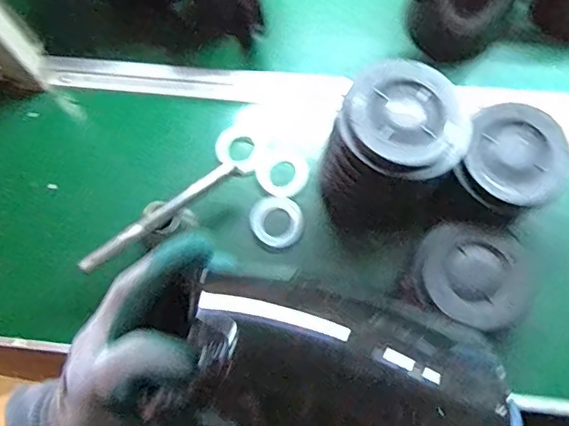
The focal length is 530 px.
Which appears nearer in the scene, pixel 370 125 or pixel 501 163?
pixel 370 125

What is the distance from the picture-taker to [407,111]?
0.504 m

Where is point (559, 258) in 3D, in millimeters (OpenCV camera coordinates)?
(325, 54, 631)

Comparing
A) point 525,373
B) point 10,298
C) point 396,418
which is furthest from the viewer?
point 10,298

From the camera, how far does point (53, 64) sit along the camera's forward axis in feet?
2.246

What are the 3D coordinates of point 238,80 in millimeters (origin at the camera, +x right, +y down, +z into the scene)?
(-63, -179, 722)

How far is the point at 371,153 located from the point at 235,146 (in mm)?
216

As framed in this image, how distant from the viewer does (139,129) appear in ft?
2.443

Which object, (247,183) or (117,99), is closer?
(247,183)

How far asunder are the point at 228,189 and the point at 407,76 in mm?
250

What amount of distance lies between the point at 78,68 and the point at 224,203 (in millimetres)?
276

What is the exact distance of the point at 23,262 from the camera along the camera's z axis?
2.510ft

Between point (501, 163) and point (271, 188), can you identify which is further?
point (271, 188)

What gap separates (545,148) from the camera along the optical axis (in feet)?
1.817

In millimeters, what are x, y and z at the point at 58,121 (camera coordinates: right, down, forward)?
(-303, -123, 712)

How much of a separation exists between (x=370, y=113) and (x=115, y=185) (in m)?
0.424

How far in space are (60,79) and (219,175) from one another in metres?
0.274

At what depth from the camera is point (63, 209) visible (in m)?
0.760

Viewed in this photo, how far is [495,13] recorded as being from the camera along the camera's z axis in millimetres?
641

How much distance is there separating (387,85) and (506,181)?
0.529 feet

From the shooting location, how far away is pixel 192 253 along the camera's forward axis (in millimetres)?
285

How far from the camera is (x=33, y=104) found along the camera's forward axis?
0.692 m

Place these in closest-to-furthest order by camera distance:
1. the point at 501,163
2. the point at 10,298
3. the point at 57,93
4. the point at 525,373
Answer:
the point at 501,163 → the point at 525,373 → the point at 57,93 → the point at 10,298
